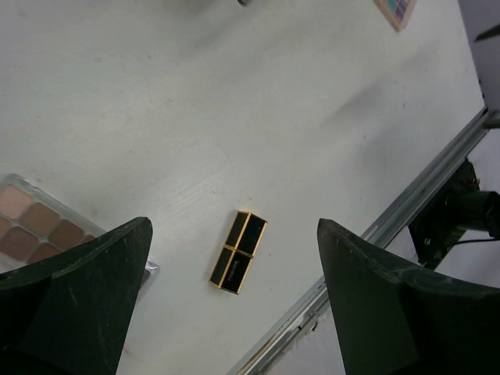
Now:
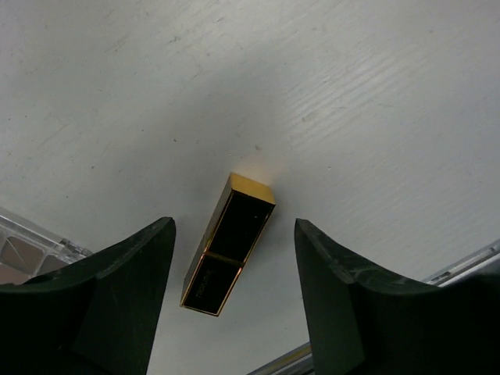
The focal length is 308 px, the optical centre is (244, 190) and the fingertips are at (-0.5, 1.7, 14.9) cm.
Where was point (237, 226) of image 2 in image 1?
[250, 233]
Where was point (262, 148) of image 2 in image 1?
[253, 198]
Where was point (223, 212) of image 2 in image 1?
[245, 225]
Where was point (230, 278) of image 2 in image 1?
[245, 266]
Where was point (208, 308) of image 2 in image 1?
[233, 288]
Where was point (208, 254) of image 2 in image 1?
[237, 250]
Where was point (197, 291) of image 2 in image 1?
[229, 276]
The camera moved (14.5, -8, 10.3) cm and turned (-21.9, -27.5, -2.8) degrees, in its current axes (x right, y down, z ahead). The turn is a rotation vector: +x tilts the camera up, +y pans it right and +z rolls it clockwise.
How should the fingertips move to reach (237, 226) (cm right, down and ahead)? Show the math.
Match in image 1: (250, 233)
Lens distortion: small
Without the rotation = (250, 233) rotated by (21.9, 27.5, 2.8) degrees = (417, 113)
Parallax in x = 417 - 237 = 180 px
Pixels from centre = 417 - 244 = 173 px
Depth = (focal length · move right - pixels from centre · move ahead) / parallax = (308 · 14.5 - 173 · 10.3) / 180 = (4466 - 1781.9) / 180 = 2684.1 / 180 = 14.9 cm
Right of the camera = (x - centre x) · depth / focal length = (237 - 244) · 14.9 / 308 = -0.3 cm
Down from the camera = (y - centre y) · depth / focal length = (226 - 190) · 14.9 / 308 = 1.7 cm
From the fingertips = (right, down, depth) - fingertips = (-0.3, 1.7, 14.9) - (-0.5, 1.7, 14.9) = (0.2, 0.0, 0.0) cm
Between the fingers? yes
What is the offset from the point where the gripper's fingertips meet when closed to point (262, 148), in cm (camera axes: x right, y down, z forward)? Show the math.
Match in image 1: (253, 198)
Lens distortion: small
Without the rotation = (253, 198) rotated by (21.9, 27.5, 2.8) degrees = (428, 69)
Parallax in x = 428 - 262 = 166 px
Pixels from centre = 428 - 244 = 184 px
Depth = (focal length · move right - pixels from centre · move ahead) / parallax = (308 · 14.5 - 184 · 10.3) / 166 = (4466 - 1895.2) / 166 = 2570.8 / 166 = 15.5 cm
Right of the camera = (x - centre x) · depth / focal length = (262 - 244) · 15.5 / 308 = 0.9 cm
Down from the camera = (y - centre y) · depth / focal length = (148 - 190) · 15.5 / 308 = -2.1 cm
From the fingertips = (right, down, depth) - fingertips = (0.9, -2.1, 15.5) - (-0.5, 1.7, 14.9) = (1.4, -3.8, 0.6) cm
Between the fingers? no
